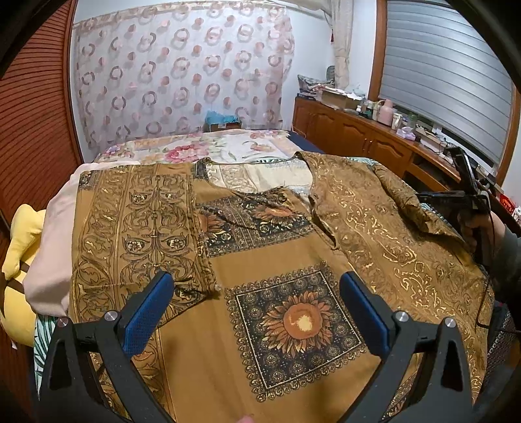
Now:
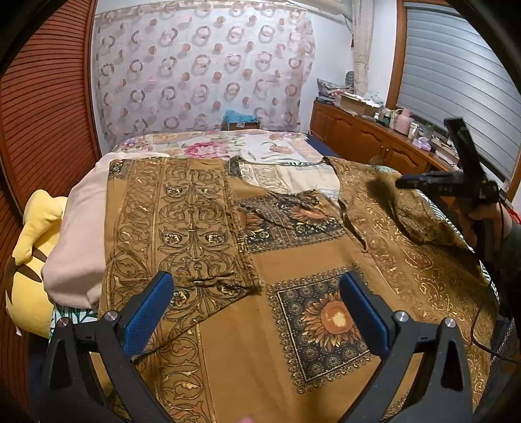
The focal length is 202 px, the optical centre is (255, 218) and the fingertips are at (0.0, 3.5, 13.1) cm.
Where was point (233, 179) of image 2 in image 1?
[199, 182]
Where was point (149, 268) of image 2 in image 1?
[111, 275]
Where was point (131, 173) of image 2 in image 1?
[98, 184]
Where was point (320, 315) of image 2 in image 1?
[283, 319]
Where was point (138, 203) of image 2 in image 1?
[103, 212]
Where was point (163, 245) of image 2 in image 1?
[125, 253]
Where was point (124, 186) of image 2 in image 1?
[91, 197]
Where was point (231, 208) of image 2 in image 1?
[193, 211]
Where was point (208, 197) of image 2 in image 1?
[171, 202]
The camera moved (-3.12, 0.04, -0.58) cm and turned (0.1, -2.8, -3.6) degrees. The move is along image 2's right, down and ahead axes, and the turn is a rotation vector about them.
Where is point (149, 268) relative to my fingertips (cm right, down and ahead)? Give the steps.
Same point in image 1: (111, 275)
Lens distortion: too large to triangulate
Depth ≈ 14.7 cm
Right of the camera ≈ -8.8 cm
Down from the camera ≈ 4.1 cm
Offset = (right, down, depth) − fingertips = (-8.8, 4.1, 14.7) − (0.0, 3.5, 13.1) = (-8.8, 0.6, 1.6) cm
If I closed now, would that point be between the fingertips? no
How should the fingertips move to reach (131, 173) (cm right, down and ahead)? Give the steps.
Same point in image 1: (98, 184)
Lens distortion: too large to triangulate
Depth ≈ 20.6 cm
Right of the camera ≈ -15.0 cm
Down from the camera ≈ -5.4 cm
Offset = (right, down, depth) − fingertips = (-15.0, -5.4, 20.6) − (0.0, 3.5, 13.1) = (-15.0, -8.9, 7.5) cm
If I closed now, would that point be between the fingertips? no
